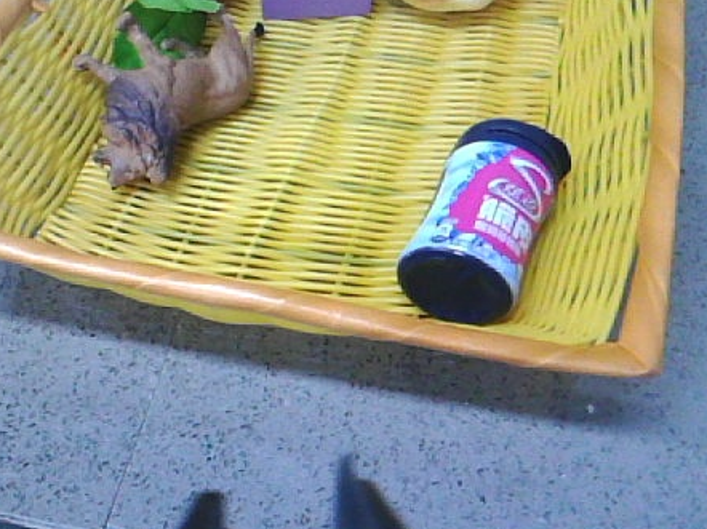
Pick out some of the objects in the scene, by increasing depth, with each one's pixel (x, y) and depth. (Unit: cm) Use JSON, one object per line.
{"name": "blue and pink can", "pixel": [467, 261], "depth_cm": 29.6}
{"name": "brown animal figurine", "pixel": [149, 106], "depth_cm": 35.6}

